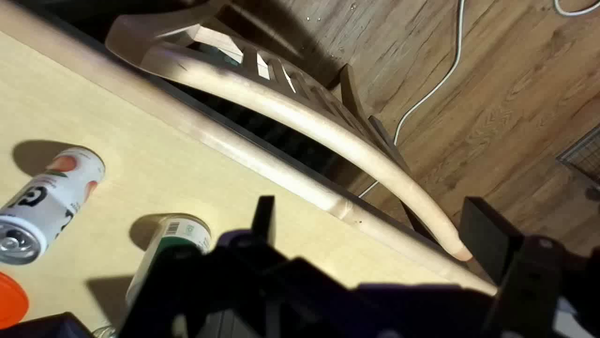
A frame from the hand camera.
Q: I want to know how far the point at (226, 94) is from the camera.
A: 304mm.
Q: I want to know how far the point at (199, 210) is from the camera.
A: 502mm.
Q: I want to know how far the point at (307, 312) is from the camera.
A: 81mm.
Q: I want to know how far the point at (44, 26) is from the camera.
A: 372mm.
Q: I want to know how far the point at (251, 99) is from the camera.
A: 304mm.
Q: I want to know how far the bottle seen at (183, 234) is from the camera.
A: 468mm.
